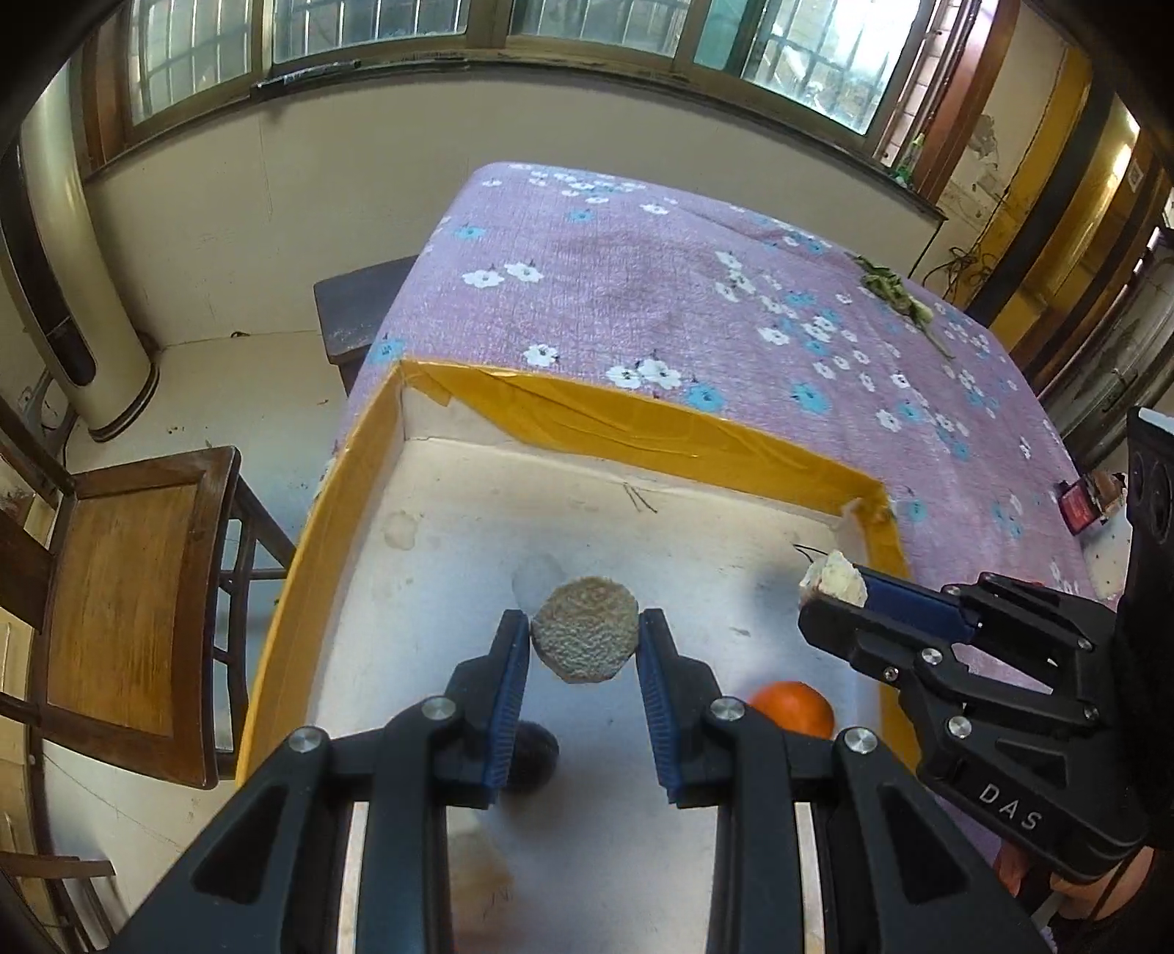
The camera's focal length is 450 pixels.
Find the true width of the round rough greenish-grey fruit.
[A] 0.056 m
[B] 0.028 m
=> [B]
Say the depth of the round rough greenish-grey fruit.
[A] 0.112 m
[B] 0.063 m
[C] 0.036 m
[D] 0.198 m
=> [A]
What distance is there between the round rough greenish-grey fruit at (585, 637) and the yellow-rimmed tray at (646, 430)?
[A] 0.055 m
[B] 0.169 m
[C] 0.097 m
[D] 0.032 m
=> [C]
